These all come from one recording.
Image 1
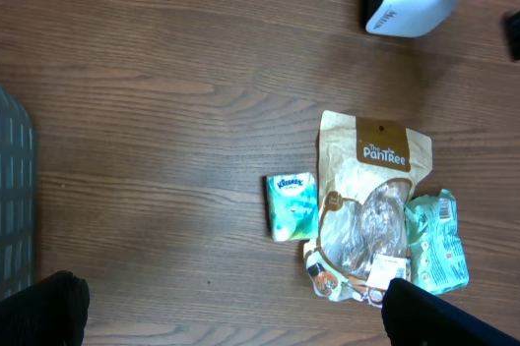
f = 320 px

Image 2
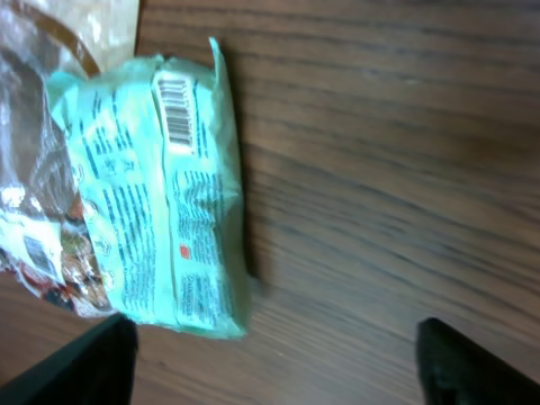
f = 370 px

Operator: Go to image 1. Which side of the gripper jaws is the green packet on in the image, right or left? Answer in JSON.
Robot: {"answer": "right"}
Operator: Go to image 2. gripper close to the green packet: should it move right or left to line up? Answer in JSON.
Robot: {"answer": "left"}
